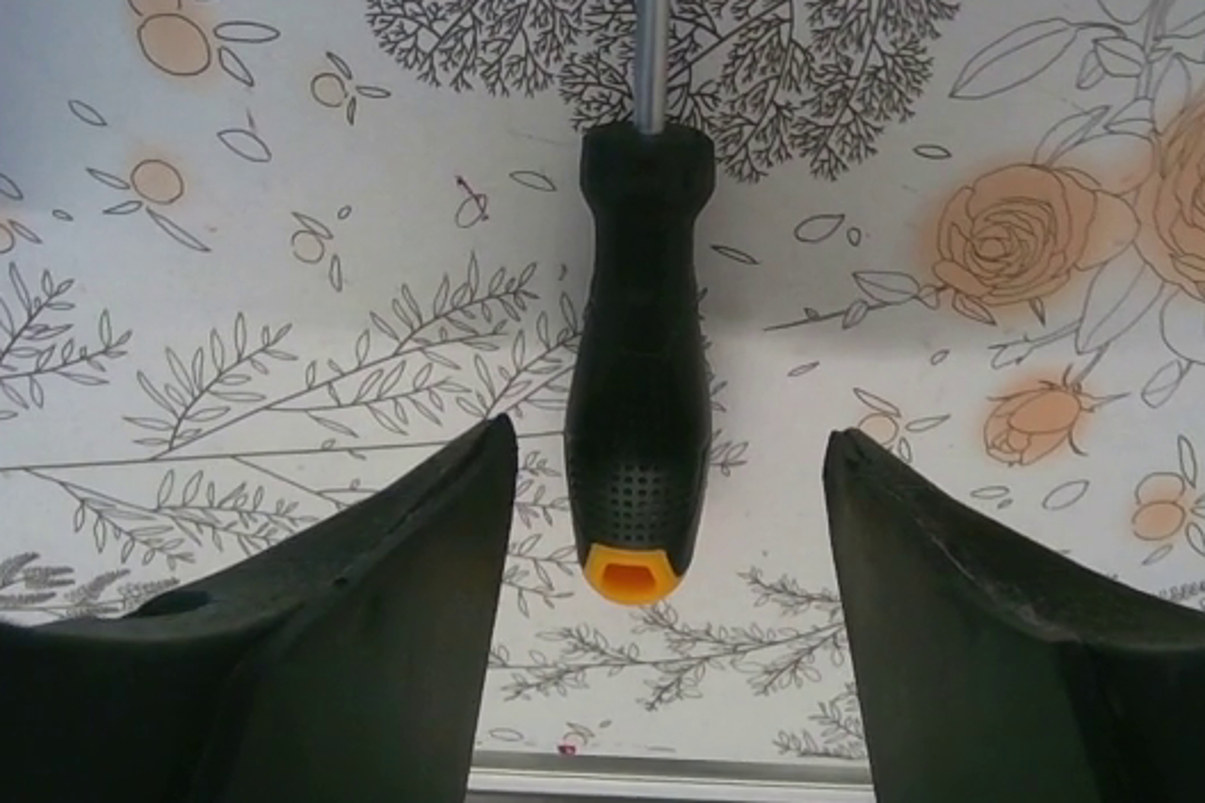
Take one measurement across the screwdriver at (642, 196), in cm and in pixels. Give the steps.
Real size ≈ 2.0 cm
Opposite edges: (584, 196), (707, 198)
Size in pixels = √((707 - 584)² + (198 - 196)²) = 123 px
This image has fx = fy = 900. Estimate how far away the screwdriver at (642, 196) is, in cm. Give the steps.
Distance from the camera = focal length × real size / size in pixels = 900 × 2.0 / 123 = 14.6 cm
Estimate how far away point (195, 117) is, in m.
0.147
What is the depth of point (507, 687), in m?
0.208
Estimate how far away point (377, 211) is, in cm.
15.4
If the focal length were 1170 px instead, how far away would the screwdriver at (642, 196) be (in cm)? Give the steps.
Distance from the camera = focal length × real size / size in pixels = 1170 × 2.0 / 123 = 19.0 cm
